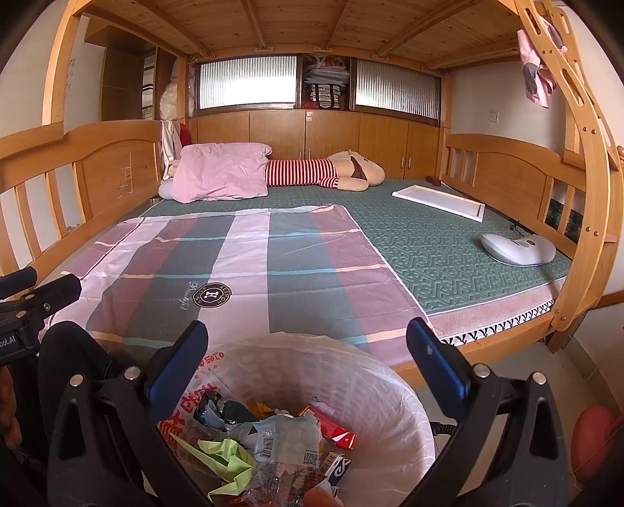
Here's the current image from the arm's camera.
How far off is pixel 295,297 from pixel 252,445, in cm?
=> 29.1 centimetres
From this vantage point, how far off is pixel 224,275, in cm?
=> 51.1 centimetres
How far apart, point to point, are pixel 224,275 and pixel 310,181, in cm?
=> 90.6 centimetres
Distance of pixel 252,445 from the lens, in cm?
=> 19.1 centimetres
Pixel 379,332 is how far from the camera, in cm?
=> 37.4 centimetres
